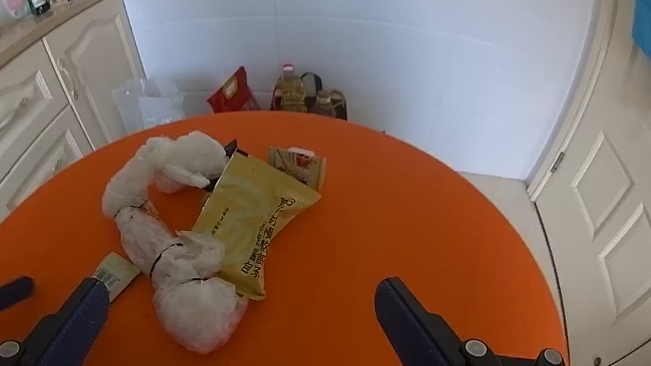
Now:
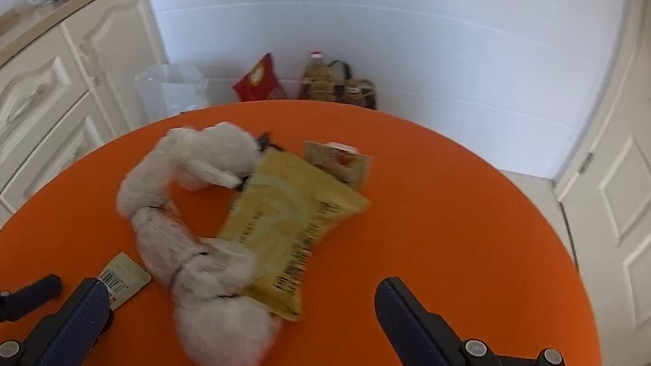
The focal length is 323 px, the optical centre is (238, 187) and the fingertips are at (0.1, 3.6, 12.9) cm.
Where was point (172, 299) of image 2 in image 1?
[153, 284]
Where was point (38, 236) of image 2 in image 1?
[29, 238]
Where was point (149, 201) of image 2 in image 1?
[131, 201]
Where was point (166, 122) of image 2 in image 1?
[143, 133]
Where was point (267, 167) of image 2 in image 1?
[234, 170]
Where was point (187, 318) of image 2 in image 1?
[166, 299]
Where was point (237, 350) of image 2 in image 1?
[209, 324]
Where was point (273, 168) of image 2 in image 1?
[239, 171]
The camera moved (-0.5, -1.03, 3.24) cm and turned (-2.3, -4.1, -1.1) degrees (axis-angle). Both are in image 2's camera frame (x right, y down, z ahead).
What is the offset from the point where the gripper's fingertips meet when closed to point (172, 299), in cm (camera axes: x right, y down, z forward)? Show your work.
Same point in image 1: (153, 284)
Lens distortion: small
Corrected for the turn = (153, 284) rotated by (2.3, 4.1, 1.1) degrees = (176, 267)
Parallax in y = 267 − 299 = -32 px
Pixels from centre = 267 − 187 = 80 px
Depth = (focal length × move down − pixels from centre × move ahead) ÷ parallax = (323 × (-1.03) − 80 × 3.24) ÷ (-32) = (-332.69 − 259.2) ÷ (-32) = -591.89 ÷ (-32) = 18.5 cm
Right of the camera ≈ -4.0 cm
Down from the camera ≈ 6.8 cm
From the fingertips = (right, down, depth) − fingertips = (-4.0, 6.8, 18.5) − (0.1, 3.6, 12.9) = (-4.1, 3.2, 5.6) cm
Between the fingers? no
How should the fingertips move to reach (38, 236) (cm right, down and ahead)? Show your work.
Same point in image 1: (29, 238)
Lens distortion: too large to triangulate
Depth by eye ≈ 26.4 cm
Right of the camera ≈ -19.3 cm
Down from the camera ≈ 4.7 cm
From the fingertips = (right, down, depth) − fingertips = (-19.3, 4.7, 26.4) − (0.1, 3.6, 12.9) = (-19.4, 1.1, 13.5) cm
Between the fingers? no
